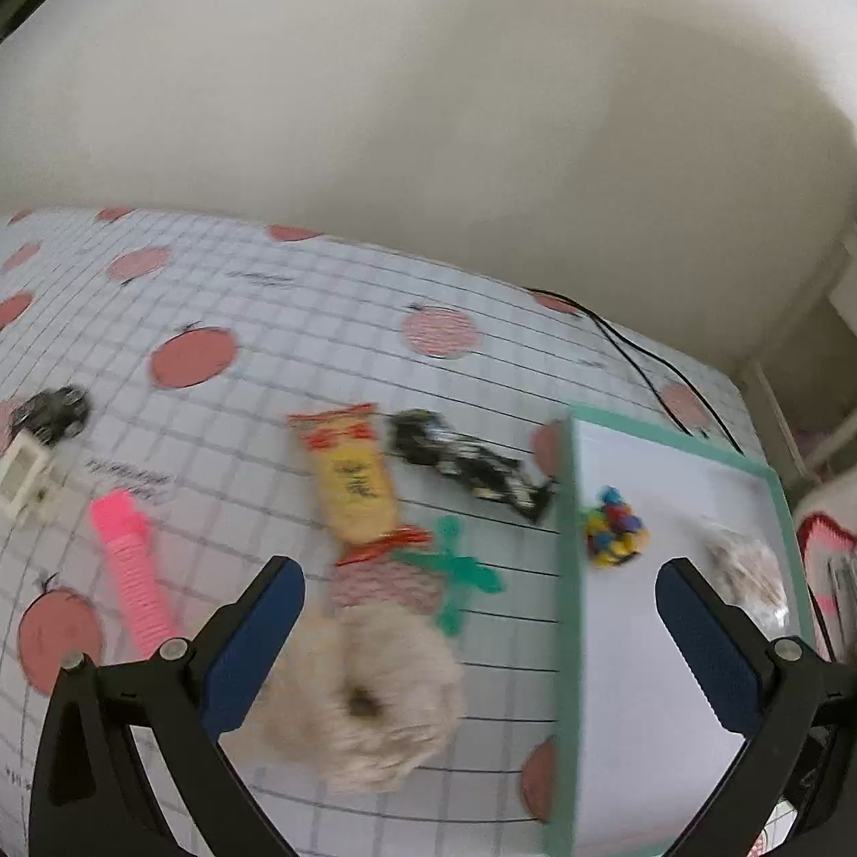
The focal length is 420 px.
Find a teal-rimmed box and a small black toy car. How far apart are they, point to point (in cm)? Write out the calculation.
Teal-rimmed box: pixel (571, 549), depth ≈ 22.9 cm
Small black toy car: pixel (424, 439), depth ≈ 23.8 cm
Offset across the image ≈ 10.5 cm
Depth offset = 23.8 - 22.9 = 0.9 cm
Total distance = √(offset across the image² + depth offset²) = √(10.5² + 0.9²) = 10.5 cm
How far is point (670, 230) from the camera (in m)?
0.42
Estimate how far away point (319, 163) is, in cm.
39.0
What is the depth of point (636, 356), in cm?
42.1
